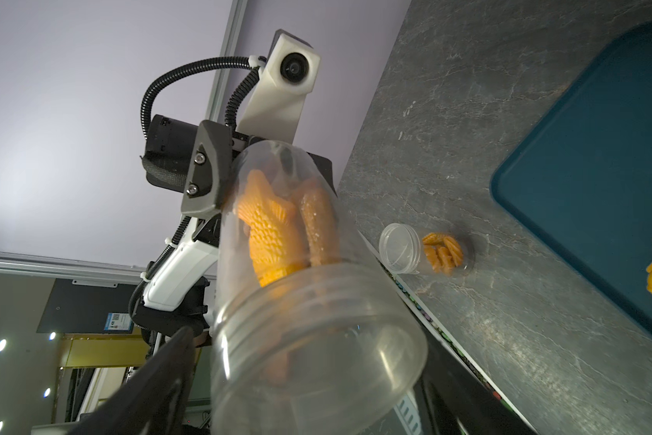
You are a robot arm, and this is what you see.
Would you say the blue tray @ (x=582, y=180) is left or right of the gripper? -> Right
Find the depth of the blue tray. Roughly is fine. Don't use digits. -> Twenty-nine centimetres
